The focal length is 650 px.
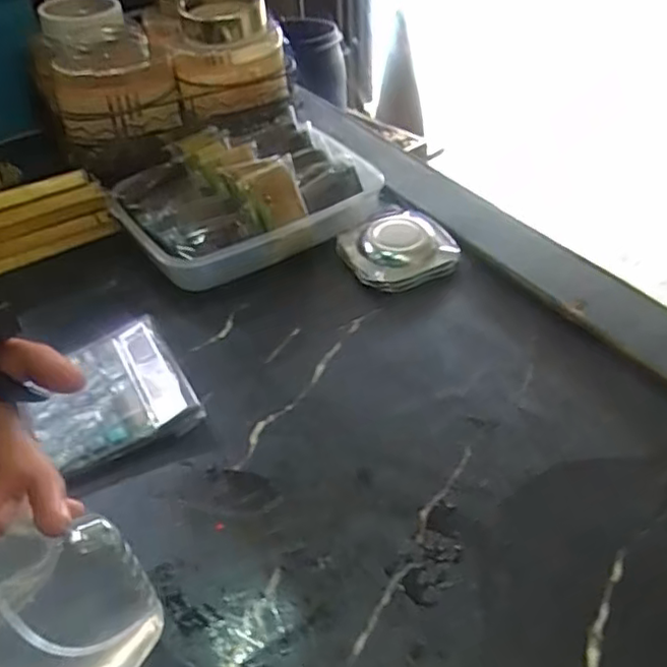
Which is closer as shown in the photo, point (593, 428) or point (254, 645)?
point (254, 645)

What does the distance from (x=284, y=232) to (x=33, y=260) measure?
281mm

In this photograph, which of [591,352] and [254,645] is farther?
[591,352]

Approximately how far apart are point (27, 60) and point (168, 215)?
0.322m

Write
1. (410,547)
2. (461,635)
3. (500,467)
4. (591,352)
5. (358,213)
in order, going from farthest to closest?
(358,213), (591,352), (500,467), (410,547), (461,635)

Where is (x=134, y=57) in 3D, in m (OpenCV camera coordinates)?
(-0.214, -0.297, 0.699)

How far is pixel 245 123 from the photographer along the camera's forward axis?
781 mm

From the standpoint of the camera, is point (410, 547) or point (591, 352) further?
point (591, 352)

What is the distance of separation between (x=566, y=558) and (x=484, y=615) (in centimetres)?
7.3

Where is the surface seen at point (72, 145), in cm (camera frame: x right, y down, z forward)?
(-29.3, -21.1, 73.1)

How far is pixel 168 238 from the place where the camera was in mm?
665

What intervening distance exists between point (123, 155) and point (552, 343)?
505 mm

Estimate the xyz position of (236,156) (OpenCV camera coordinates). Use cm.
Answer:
(-10.6, -19.4, 71.0)

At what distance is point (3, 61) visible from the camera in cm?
83.2

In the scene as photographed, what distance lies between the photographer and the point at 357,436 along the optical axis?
20.47 inches

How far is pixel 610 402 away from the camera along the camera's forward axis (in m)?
0.550

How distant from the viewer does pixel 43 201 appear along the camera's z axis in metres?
0.669

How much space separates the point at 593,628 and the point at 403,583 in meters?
0.122

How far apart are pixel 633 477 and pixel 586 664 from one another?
15.3 centimetres

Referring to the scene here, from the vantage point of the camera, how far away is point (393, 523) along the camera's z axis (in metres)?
0.467

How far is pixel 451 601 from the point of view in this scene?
0.428m

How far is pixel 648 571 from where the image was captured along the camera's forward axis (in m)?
0.439

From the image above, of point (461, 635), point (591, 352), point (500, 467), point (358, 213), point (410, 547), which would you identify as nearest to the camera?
point (461, 635)
